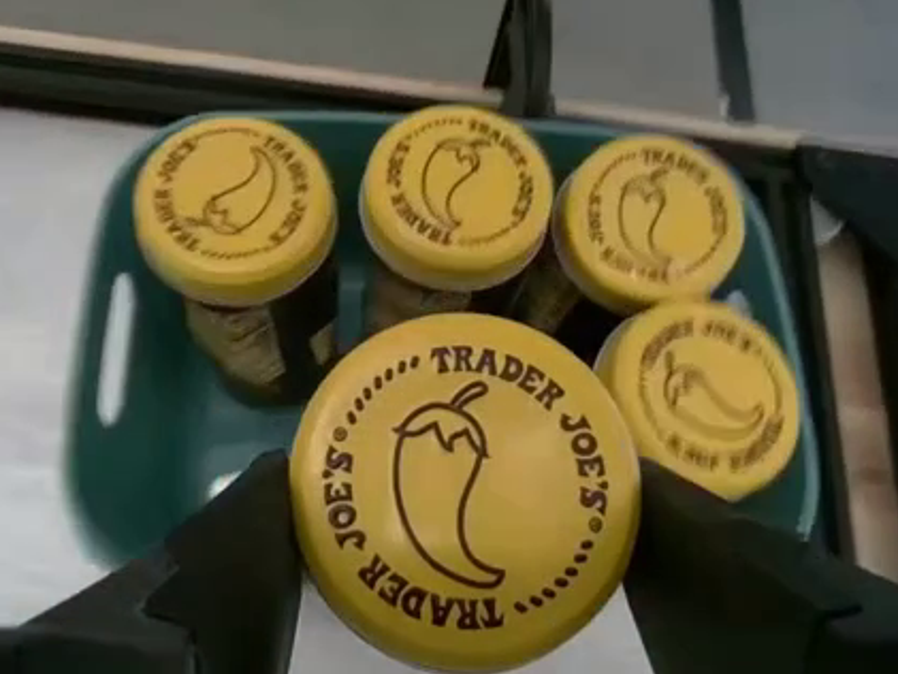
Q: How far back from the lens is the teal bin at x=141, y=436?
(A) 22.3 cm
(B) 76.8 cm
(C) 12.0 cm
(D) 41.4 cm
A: (A) 22.3 cm
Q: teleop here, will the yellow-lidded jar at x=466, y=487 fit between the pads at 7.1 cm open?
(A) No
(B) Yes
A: (B) Yes
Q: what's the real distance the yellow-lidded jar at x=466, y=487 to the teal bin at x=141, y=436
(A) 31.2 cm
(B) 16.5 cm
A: (B) 16.5 cm
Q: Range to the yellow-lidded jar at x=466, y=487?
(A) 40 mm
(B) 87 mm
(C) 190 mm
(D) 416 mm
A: (B) 87 mm
